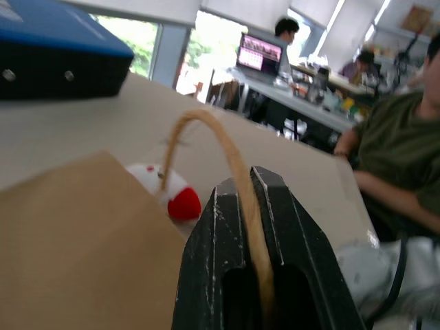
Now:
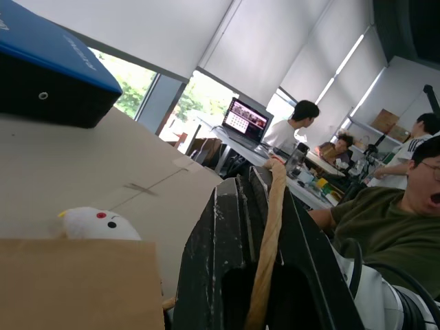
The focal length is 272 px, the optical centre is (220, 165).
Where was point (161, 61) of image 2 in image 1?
[163, 10]
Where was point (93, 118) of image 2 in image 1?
[114, 86]
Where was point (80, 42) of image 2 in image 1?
[82, 13]
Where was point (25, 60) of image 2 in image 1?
[45, 45]
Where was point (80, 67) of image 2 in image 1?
[91, 39]
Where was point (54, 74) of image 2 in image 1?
[72, 53]
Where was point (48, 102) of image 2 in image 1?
[74, 81]
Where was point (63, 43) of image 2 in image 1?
[69, 19]
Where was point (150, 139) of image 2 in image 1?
[171, 94]
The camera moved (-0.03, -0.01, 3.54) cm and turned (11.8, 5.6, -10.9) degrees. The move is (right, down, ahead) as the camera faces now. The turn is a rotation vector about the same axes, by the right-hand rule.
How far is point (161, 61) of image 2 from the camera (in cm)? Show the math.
Match in image 1: (163, 10)
Lens distortion: small
Without the rotation = (163, 10) rotated by (-11.8, -5.6, 10.9) degrees = (165, 65)
Parallax in x = 165 - 161 = 4 px, too small to triangulate
Estimated depth ≈ 129.2 cm
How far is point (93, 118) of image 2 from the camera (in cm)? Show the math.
Match in image 1: (114, 86)
Lens distortion: small
Without the rotation = (114, 86) rotated by (-11.8, -5.6, 10.9) degrees = (100, 121)
Parallax in x = 100 - 93 = 7 px, too small to triangulate
Estimated depth ≈ 52.0 cm
